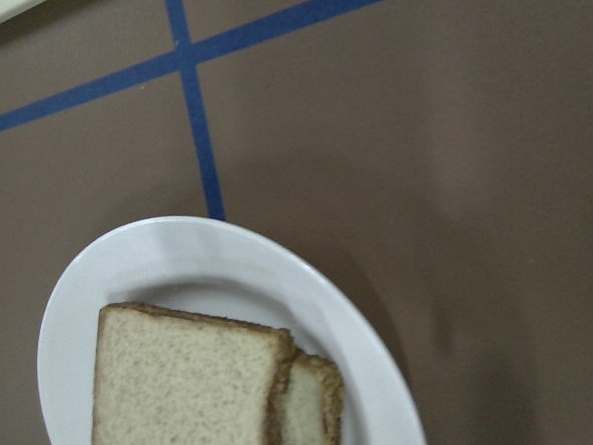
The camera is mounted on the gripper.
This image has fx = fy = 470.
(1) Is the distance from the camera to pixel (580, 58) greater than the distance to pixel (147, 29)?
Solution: no
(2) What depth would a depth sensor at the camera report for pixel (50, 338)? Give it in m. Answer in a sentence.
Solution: In camera coordinates, pixel (50, 338) has a depth of 0.262 meters.
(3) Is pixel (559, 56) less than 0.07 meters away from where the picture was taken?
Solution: no
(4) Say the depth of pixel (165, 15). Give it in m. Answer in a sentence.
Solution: In this image, the depth of pixel (165, 15) is roughly 0.234 meters.
